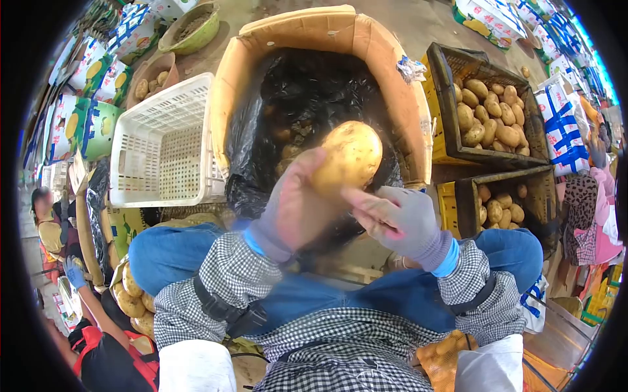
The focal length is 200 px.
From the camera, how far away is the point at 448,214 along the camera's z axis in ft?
2.06

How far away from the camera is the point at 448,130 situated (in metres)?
0.51

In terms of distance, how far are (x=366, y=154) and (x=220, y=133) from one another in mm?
286

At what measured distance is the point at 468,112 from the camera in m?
0.52

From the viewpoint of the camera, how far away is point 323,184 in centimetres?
23.7

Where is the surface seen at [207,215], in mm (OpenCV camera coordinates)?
(-440, 73, 650)

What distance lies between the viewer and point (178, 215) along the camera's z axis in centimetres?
71.2

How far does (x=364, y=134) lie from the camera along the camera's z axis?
22.6 centimetres

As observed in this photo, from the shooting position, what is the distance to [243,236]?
221 mm

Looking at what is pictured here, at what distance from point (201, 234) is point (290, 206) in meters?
0.20

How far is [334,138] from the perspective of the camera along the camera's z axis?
23.4cm

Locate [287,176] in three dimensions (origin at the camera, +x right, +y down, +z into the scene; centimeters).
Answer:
(-4.2, -2.1, 21.4)

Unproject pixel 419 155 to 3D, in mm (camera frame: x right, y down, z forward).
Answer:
(174, -76, 343)

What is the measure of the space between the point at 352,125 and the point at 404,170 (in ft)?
0.73

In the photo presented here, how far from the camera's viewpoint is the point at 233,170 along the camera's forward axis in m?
0.32

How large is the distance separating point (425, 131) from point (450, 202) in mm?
418
